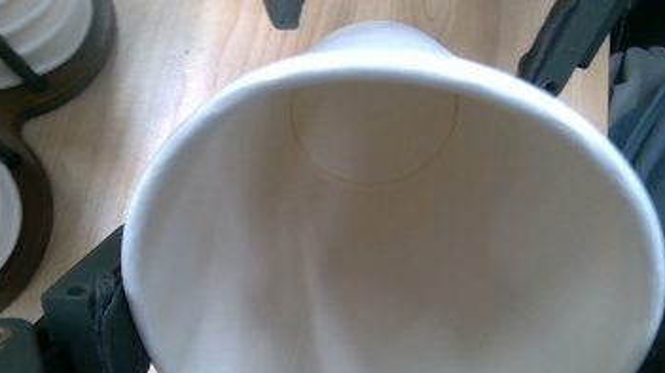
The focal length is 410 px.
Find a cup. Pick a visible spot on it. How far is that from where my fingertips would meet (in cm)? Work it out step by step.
Where the fingertips would meet: at (340, 254), depth ≈ 11.4 cm
Cup: at (395, 250), depth ≈ 10.3 cm
Ahead = object depth - fingertip depth = 10.3 - 11.4 = -1.1 cm
Right of the fingertips ≈ 1.3 cm
Down from the fingertips ≈ -0.2 cm
Straight-line distance = √(ahead² + right² + down²) = √((-1.1)² + 1.3² + (-0.2)²) = 1.7 cm
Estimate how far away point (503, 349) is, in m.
0.074
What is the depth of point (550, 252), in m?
0.067
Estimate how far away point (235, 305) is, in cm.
8.2
